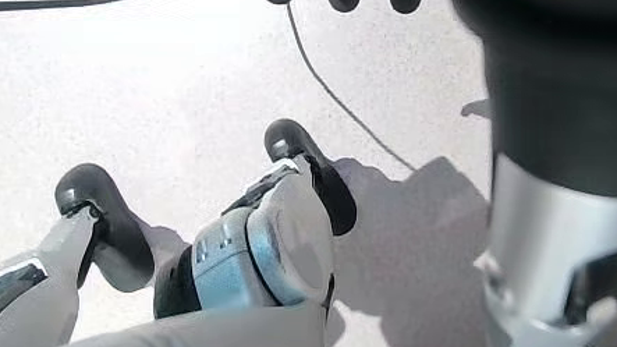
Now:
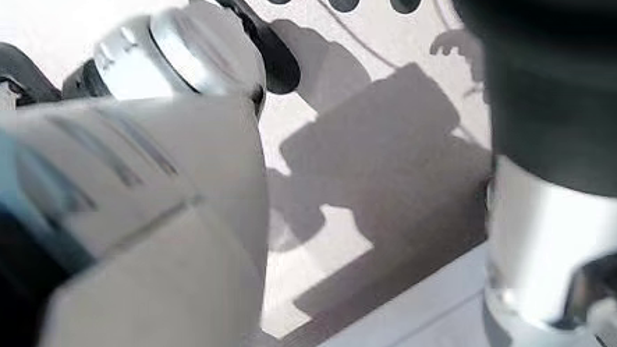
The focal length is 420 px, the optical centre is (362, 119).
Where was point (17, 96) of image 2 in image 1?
[95, 221]
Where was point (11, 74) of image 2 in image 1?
[94, 197]
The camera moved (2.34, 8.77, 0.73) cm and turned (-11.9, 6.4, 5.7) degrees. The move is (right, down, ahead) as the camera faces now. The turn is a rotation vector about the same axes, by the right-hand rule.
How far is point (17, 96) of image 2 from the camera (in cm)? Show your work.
In image 1: (95, 221)
Lens distortion: too large to triangulate
Depth ≈ 51.6 cm
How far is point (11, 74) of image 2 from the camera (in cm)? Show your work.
In image 1: (94, 197)
Lens distortion: too large to triangulate
Depth ≈ 52.5 cm
